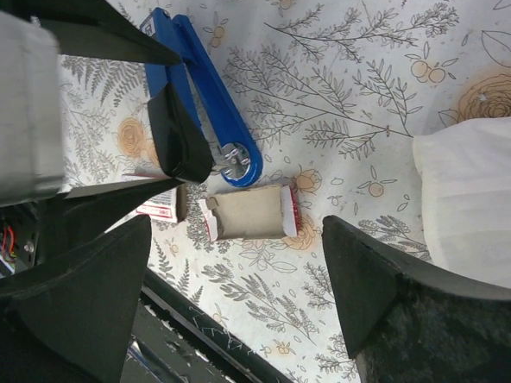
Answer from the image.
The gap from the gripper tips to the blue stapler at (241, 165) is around eleven centimetres.
